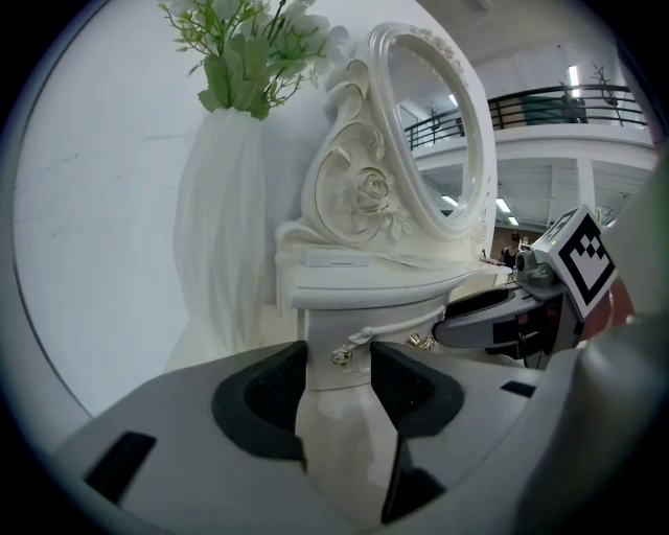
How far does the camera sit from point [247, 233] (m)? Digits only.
0.098
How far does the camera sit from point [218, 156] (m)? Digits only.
0.075
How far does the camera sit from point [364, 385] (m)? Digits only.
0.104
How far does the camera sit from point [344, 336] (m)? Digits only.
0.099
